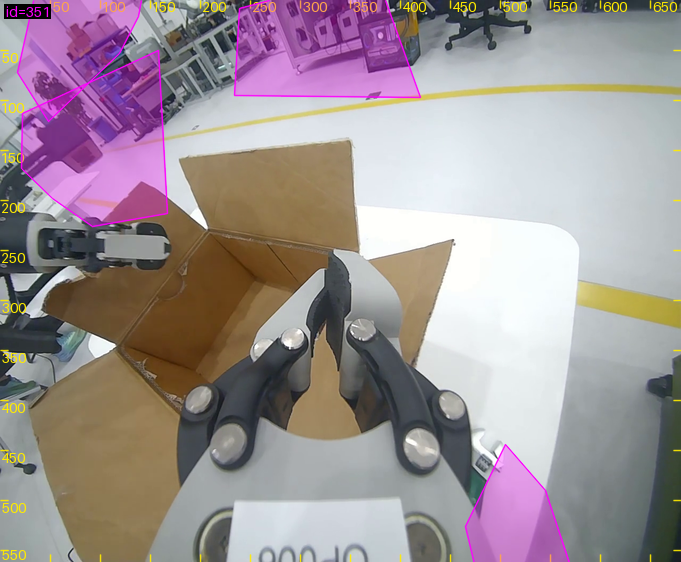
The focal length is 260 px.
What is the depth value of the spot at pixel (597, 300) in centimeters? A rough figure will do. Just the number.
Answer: 80
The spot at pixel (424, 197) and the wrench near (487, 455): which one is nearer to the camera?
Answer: wrench near (487, 455)
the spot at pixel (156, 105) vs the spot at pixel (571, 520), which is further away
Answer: spot at pixel (156, 105)
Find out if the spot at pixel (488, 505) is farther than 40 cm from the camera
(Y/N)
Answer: N
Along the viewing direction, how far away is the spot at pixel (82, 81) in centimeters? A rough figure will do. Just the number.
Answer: 395
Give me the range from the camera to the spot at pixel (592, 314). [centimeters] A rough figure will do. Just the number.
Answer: 78
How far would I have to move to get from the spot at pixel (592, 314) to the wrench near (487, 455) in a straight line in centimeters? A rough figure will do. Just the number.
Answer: 86
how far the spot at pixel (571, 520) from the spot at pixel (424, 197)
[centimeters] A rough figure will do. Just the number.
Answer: 131
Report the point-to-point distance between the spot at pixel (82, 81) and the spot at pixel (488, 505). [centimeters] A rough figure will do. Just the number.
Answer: 676
